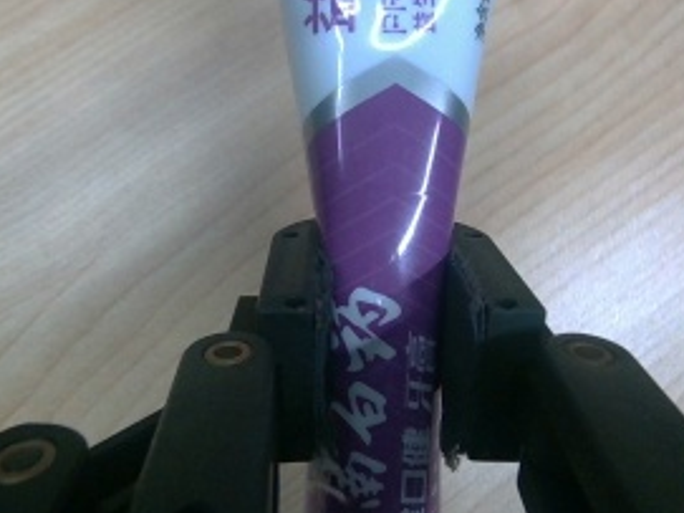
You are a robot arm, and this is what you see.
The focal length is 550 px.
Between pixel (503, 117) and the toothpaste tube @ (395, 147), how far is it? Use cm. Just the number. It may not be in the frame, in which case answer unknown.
9

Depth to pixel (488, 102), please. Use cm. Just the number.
16

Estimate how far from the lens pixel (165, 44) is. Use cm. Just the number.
16

